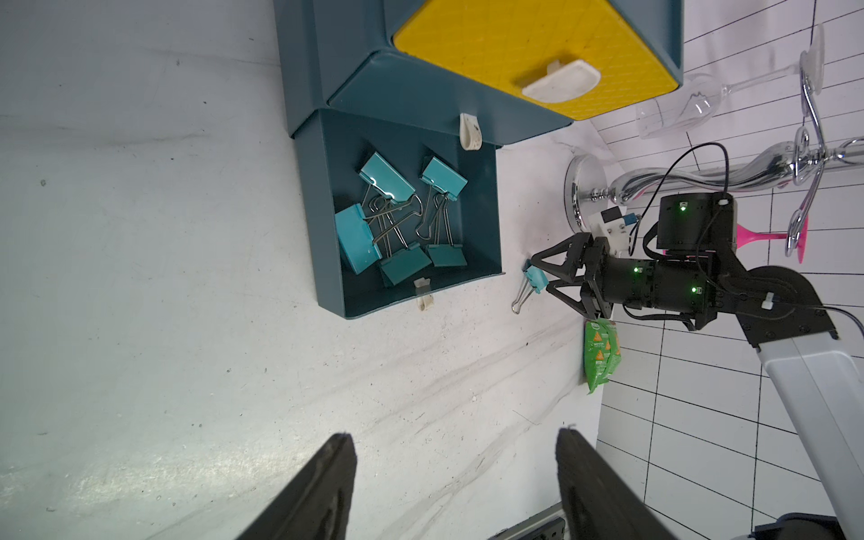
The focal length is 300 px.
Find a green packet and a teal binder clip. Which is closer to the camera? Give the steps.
Green packet: at (601, 332), depth ≈ 62.6 cm
Teal binder clip: at (379, 173), depth ≈ 28.5 cm
Depths: 28.5 < 62.6
Closer to the camera: teal binder clip
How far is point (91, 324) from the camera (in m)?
0.178
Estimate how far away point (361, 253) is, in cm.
26.9
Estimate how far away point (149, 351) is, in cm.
19.5
